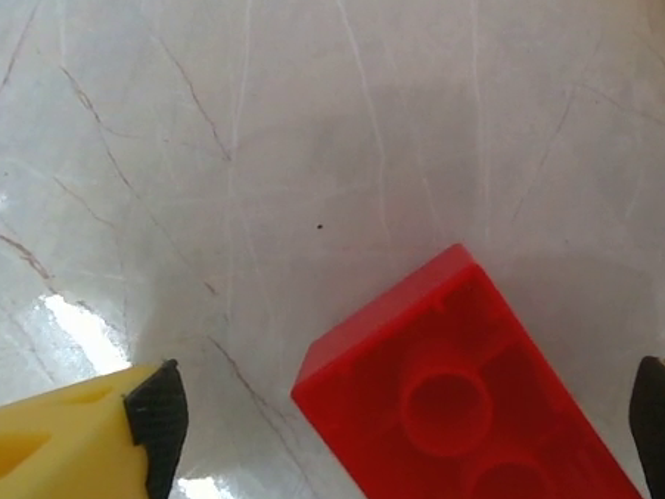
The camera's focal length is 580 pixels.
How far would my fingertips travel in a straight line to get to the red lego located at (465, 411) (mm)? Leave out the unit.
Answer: 15
